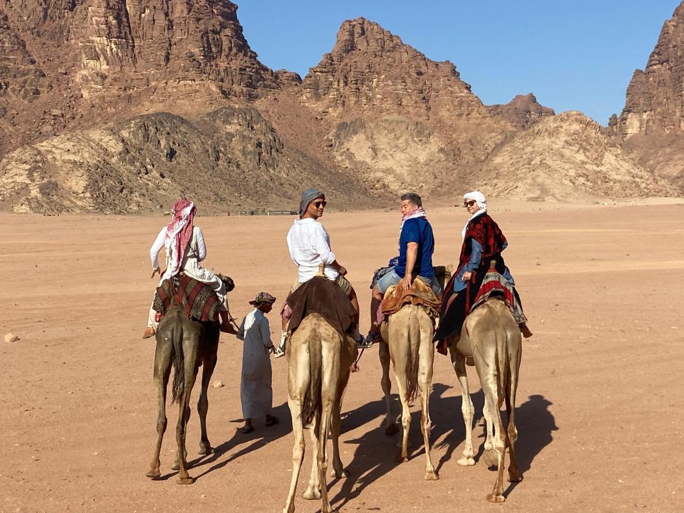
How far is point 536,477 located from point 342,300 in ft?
9.17

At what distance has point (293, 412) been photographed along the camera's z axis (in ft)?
22.6

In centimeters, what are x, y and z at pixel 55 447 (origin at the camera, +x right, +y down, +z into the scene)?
(-341, 226, 884)

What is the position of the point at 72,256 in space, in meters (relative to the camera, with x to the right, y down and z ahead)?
(-11.95, -0.01, 32.97)

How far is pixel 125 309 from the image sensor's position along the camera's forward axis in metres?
18.7

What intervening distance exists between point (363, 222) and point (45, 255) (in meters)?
32.1

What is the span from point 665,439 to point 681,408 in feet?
4.39

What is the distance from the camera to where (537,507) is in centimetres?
706

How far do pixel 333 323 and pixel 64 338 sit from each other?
968 cm

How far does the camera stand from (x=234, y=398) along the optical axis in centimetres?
1105

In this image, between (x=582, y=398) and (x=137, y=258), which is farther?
(x=137, y=258)

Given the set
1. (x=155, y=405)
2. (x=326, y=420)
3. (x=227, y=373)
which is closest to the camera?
(x=326, y=420)

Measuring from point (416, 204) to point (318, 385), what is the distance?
3.00 m

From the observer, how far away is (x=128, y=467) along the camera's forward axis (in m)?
8.23

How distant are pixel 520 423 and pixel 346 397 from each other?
107 inches

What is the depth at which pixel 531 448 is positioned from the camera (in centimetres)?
877

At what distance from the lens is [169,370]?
790cm

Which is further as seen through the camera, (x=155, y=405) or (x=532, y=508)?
(x=155, y=405)

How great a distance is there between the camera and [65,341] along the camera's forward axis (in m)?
14.8

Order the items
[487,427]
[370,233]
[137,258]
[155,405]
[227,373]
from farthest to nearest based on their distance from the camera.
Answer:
[370,233] → [137,258] → [227,373] → [155,405] → [487,427]

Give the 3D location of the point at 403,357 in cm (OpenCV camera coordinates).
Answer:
(66, 108, 795)

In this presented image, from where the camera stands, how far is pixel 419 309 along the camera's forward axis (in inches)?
321

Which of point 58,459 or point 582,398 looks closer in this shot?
point 58,459
